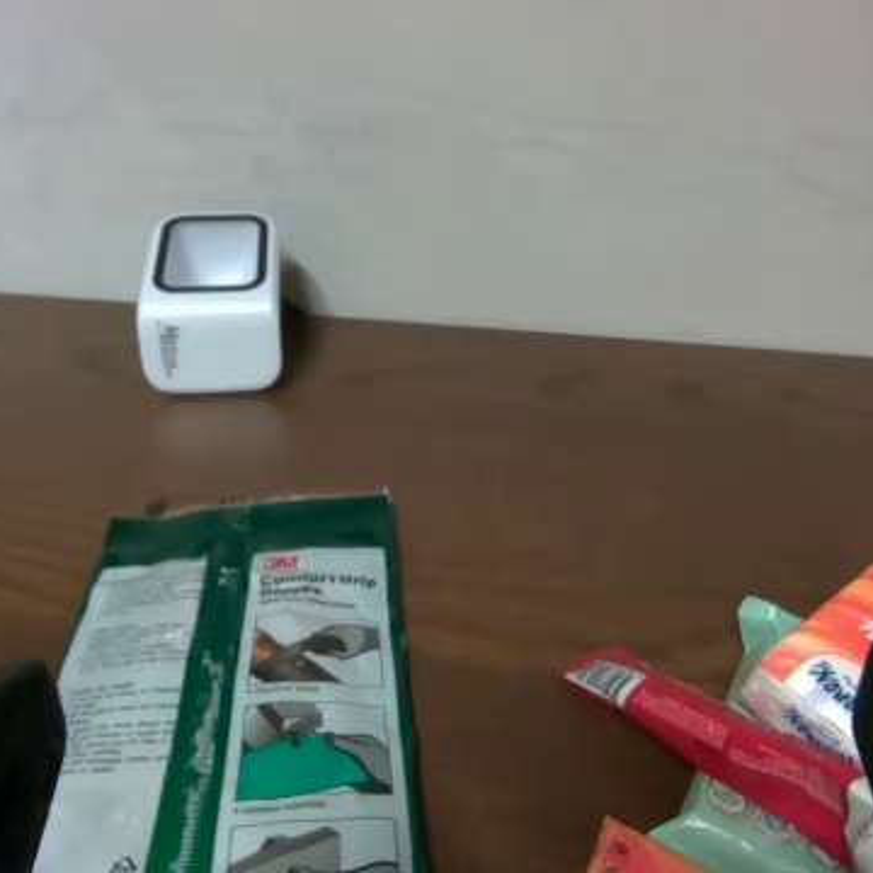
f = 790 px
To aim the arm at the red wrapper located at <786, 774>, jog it 106 millimetres right and 127 millimetres down.
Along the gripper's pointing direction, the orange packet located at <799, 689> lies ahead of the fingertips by 126 millimetres.
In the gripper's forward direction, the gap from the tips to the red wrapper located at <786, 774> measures 107 millimetres.
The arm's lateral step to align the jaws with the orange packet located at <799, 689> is 115 millimetres right.
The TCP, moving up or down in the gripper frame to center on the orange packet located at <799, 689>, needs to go 110 millimetres down.
